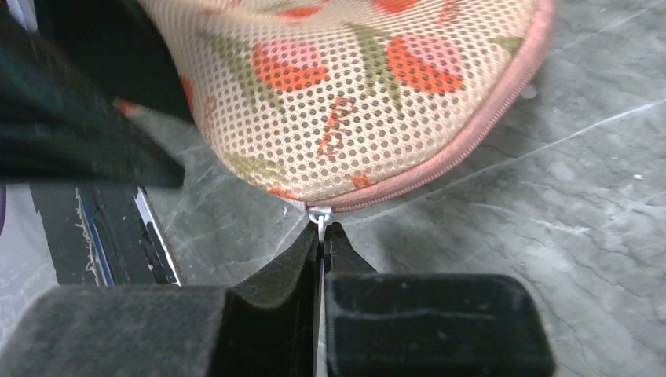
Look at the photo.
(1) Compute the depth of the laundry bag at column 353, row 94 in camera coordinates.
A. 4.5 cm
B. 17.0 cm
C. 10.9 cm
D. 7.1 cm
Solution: C
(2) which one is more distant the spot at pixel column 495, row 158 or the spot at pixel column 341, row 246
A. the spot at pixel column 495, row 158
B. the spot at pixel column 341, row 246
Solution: A
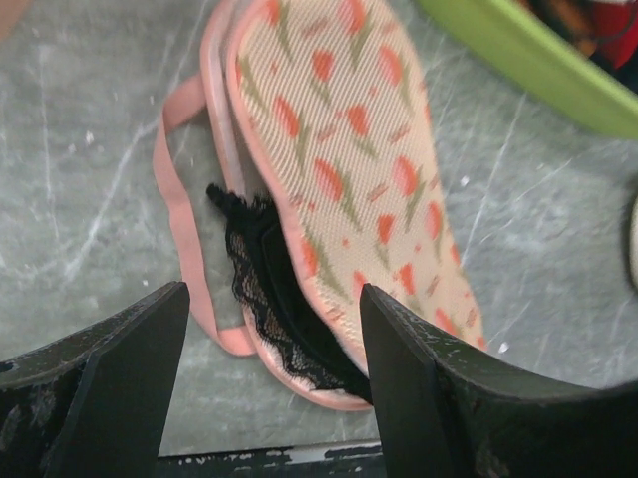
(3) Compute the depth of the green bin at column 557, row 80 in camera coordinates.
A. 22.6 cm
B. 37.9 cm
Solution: B
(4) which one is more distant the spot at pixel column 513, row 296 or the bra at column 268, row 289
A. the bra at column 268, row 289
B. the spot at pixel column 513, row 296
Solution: B
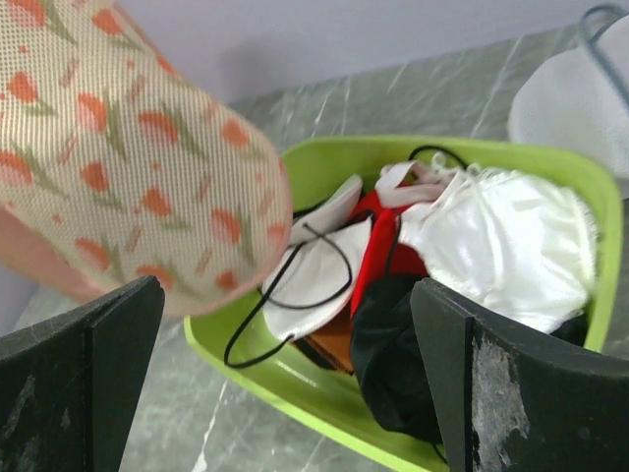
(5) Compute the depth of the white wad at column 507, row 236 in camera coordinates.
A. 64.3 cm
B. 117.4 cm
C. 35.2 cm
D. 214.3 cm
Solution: C
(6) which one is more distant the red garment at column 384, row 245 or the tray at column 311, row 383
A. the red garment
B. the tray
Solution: B
